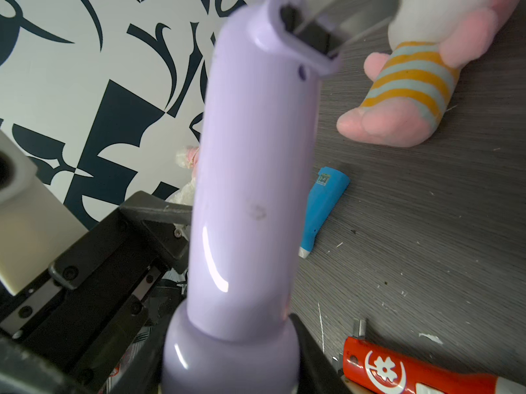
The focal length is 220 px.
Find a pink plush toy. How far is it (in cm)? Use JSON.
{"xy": [442, 33], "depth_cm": 19.6}
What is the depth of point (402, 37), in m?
0.227
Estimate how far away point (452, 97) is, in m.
0.235
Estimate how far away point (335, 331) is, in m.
0.260
